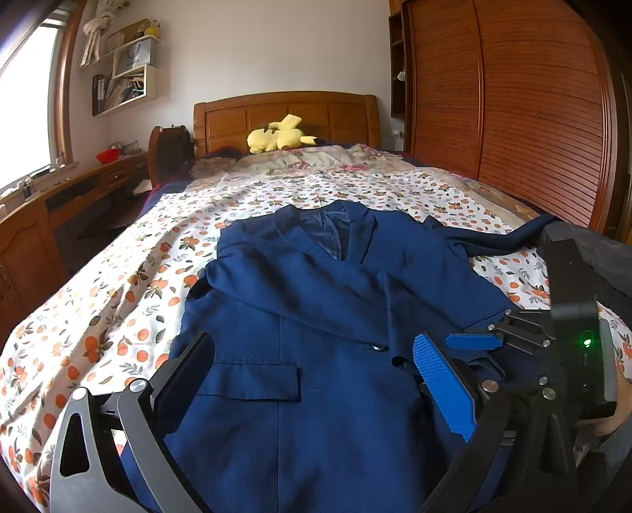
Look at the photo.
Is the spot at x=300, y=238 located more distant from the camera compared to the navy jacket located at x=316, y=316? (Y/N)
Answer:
Y
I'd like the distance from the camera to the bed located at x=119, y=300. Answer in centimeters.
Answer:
around 30.9 centimeters
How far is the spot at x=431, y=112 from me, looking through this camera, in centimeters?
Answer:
around 121.2 centimeters
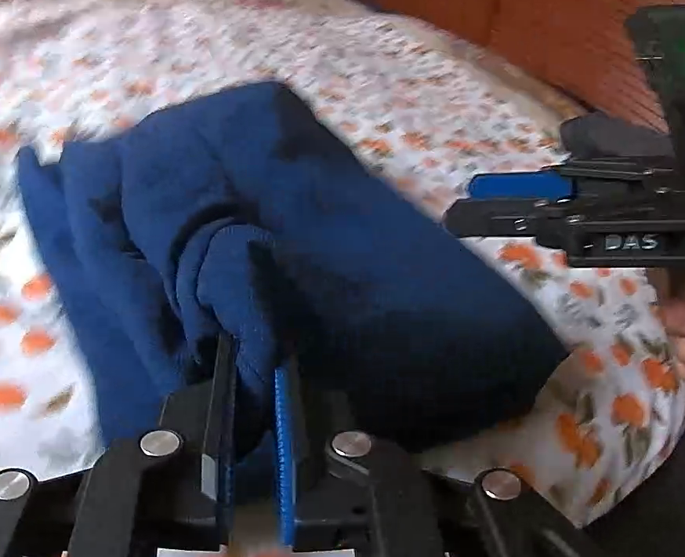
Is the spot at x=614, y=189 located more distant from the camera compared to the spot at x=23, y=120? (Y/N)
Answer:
N
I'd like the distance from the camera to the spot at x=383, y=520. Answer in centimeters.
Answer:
around 6.7 centimeters
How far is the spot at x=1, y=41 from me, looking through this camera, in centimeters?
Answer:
around 53.1 centimeters
